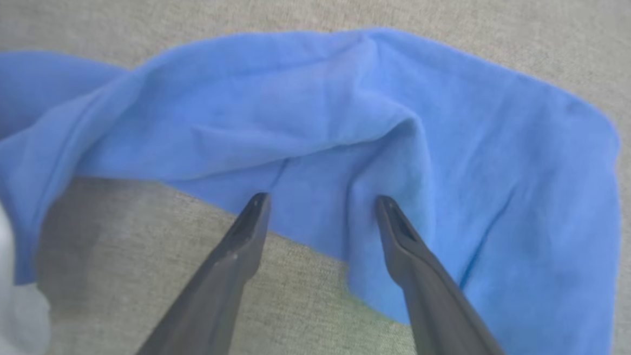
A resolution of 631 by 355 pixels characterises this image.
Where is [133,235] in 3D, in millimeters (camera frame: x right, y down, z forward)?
(-68, 22, 99)

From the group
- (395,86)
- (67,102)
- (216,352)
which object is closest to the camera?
(216,352)

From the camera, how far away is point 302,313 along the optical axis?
0.105 metres

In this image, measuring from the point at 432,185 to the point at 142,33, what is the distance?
140mm

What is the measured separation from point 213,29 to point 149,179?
68 mm

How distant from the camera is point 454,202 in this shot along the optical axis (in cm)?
12.4

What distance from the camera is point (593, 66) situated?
0.144 metres

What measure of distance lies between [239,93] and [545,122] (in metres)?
0.146

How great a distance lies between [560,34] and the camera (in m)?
0.143

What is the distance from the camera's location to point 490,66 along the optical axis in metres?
0.125

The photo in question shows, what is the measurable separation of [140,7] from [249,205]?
0.097 metres

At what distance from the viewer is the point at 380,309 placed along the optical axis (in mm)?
109

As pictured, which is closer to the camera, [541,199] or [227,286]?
[227,286]

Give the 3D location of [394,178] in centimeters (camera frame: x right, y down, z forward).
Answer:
(3.4, 0.0, 11.4)

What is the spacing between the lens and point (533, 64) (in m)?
0.135

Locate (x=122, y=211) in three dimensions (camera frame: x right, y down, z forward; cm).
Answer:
(-7.3, 1.3, 9.9)

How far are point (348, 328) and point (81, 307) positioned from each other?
0.101 meters

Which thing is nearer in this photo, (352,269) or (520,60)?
(352,269)

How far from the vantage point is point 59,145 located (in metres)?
0.089

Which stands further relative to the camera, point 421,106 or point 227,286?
point 421,106

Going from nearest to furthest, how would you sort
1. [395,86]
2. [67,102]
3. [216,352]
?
[216,352]
[67,102]
[395,86]

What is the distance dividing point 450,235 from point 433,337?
0.070 meters

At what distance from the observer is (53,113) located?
9.0 centimetres
